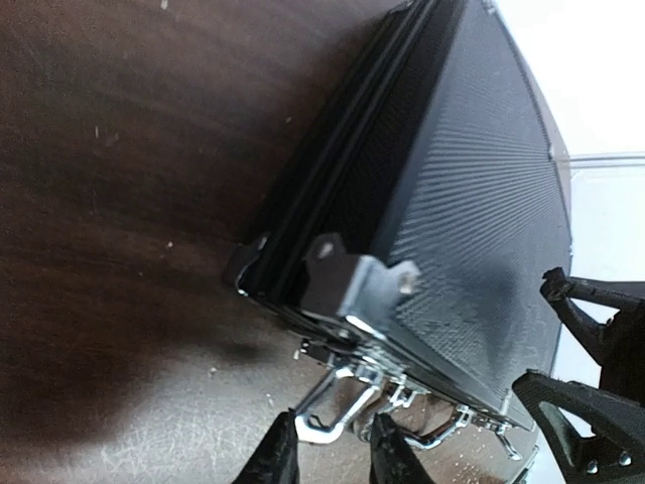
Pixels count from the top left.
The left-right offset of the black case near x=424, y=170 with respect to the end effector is 0.025 m right.
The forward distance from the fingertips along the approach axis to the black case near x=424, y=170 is 0.030 m.
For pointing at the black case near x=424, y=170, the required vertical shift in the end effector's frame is up.
